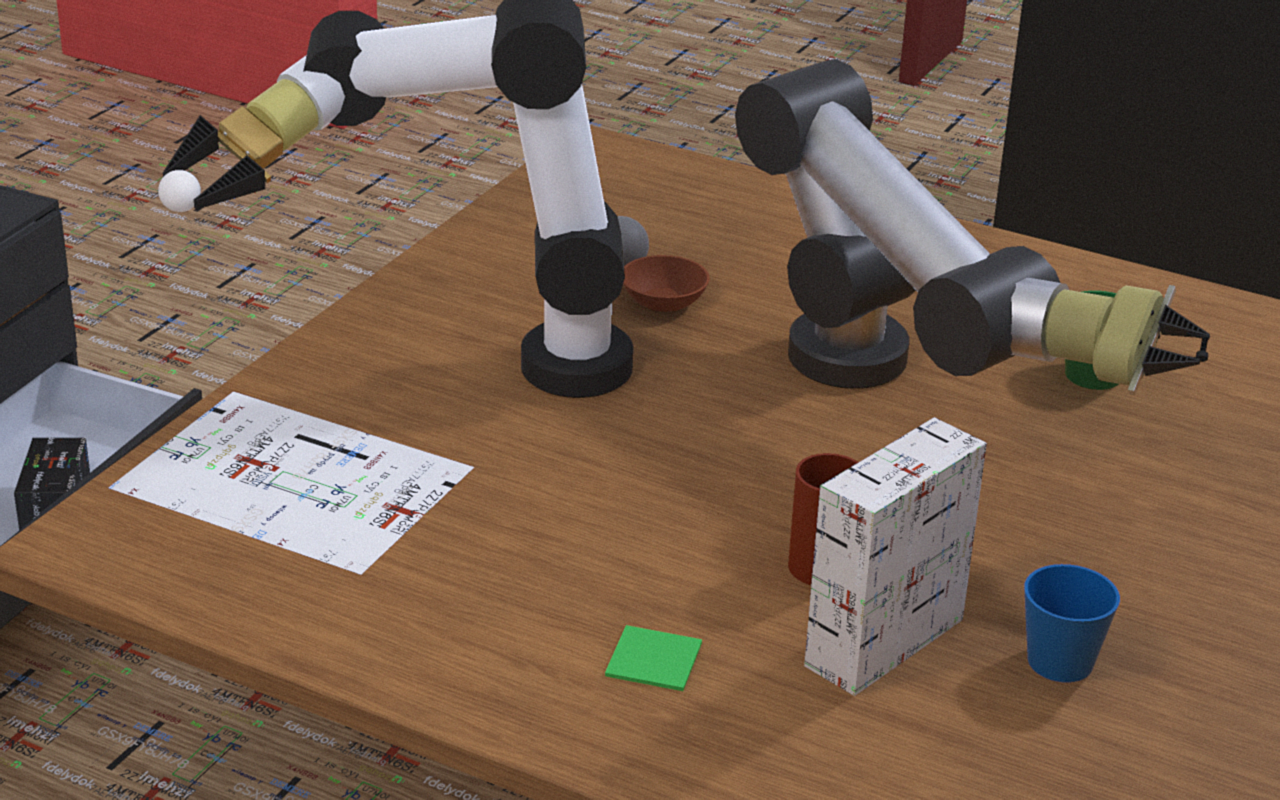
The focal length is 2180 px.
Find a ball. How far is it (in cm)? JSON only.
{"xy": [179, 190], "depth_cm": 223.5}
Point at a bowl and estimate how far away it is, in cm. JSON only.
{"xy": [665, 282], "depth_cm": 255.3}
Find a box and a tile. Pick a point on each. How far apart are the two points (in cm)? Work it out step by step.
Box: at (893, 554), depth ≈ 188.2 cm
Tile: at (654, 658), depth ≈ 196.2 cm
Offset in the image plane ≈ 22.8 cm
Depth offset = 196.2 − 188.2 = 8.0 cm
Total distance = √(offset in the image plane² + depth offset²) = √(22.8² + 8.0²) = 24.2 cm
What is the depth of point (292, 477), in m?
2.198
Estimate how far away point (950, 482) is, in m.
1.907
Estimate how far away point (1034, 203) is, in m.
3.725
